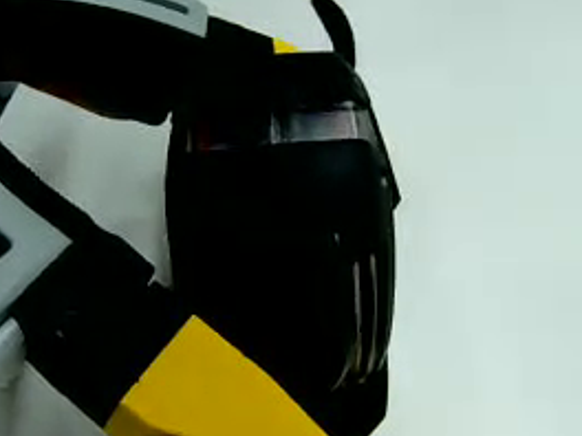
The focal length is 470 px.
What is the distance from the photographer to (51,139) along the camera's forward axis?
238 millimetres

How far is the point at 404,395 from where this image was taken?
0.475ft

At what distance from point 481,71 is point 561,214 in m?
0.11

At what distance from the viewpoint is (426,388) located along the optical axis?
0.14 m

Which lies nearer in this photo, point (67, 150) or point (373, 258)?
point (373, 258)

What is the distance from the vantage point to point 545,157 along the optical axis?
20.1 cm

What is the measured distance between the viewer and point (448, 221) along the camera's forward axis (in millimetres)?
185

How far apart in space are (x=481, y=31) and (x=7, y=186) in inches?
11.46

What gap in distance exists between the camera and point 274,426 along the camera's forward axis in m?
0.08

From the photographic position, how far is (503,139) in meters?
0.21

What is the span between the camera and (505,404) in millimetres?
138

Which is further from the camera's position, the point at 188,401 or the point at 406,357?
the point at 406,357

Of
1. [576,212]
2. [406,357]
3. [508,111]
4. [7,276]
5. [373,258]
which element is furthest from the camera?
[508,111]

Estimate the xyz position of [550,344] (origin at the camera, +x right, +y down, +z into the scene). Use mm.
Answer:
(95, 47, 148)

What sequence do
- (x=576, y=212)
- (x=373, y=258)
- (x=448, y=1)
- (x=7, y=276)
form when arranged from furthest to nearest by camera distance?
(x=448, y=1) → (x=576, y=212) → (x=373, y=258) → (x=7, y=276)

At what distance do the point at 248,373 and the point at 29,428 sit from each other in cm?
11.4

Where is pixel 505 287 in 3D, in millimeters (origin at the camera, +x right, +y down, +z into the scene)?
(82, 27, 164)

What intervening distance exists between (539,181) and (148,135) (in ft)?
0.64

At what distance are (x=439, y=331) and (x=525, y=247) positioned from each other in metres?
0.05

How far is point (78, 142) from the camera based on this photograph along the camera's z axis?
0.772 ft

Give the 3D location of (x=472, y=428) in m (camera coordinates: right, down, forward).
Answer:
(0.059, 0.069, 0.134)

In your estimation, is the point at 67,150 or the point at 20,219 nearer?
the point at 20,219

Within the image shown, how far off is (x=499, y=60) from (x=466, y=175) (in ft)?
0.34
